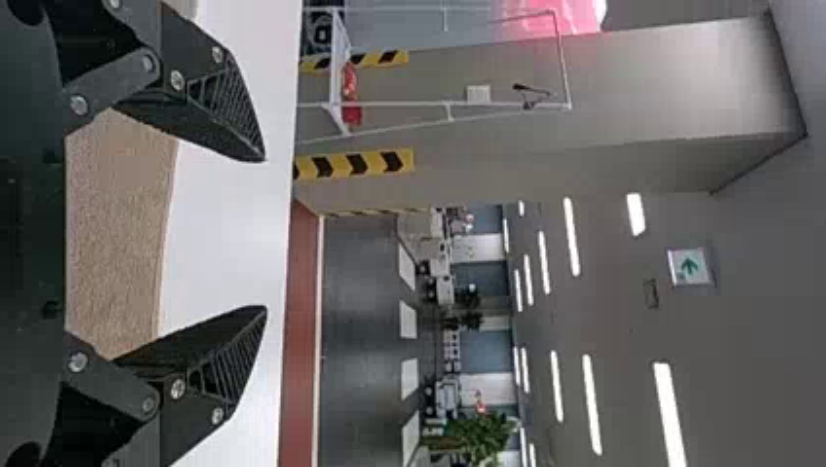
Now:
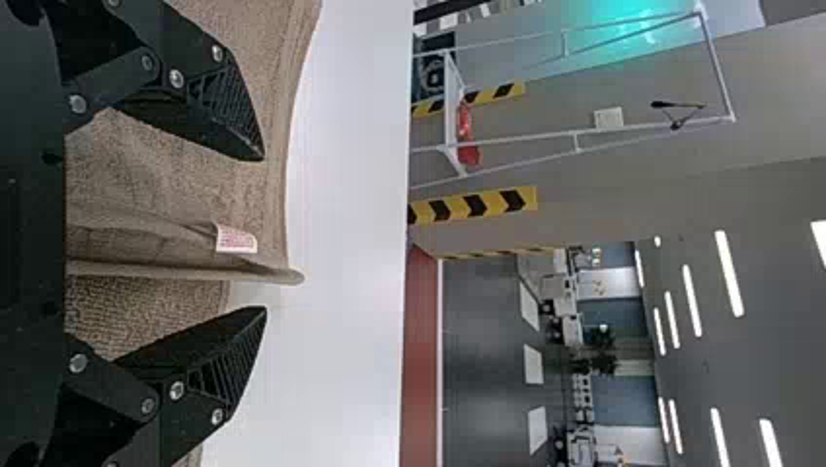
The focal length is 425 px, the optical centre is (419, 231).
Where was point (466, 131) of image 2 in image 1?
[350, 91]
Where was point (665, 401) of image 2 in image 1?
[518, 350]
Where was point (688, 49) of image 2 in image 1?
[542, 42]
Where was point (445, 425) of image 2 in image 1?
[322, 373]
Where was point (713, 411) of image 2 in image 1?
[552, 353]
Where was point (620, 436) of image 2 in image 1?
[481, 382]
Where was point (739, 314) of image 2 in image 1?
[577, 273]
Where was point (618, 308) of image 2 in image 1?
[486, 270]
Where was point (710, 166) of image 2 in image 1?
[552, 143]
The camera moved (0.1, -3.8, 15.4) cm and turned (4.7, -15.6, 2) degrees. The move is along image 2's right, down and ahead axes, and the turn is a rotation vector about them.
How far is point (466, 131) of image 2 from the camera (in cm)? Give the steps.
In image 1: (350, 91)
Lens distortion: small
Without the rotation = (350, 91) rotated by (-4.7, 15.6, -2) degrees = (463, 130)
Shift in x = 463 - 466 = -3 px, too small to triangulate
Estimated depth: about 204.1 cm
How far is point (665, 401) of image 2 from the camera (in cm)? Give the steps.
In image 1: (518, 350)
Lens distortion: small
Without the rotation = (518, 350) rotated by (-4.7, 15.6, -2) degrees = (663, 399)
Shift in x = 663 - 665 = -2 px, too small to triangulate
Estimated depth: about 1063.4 cm
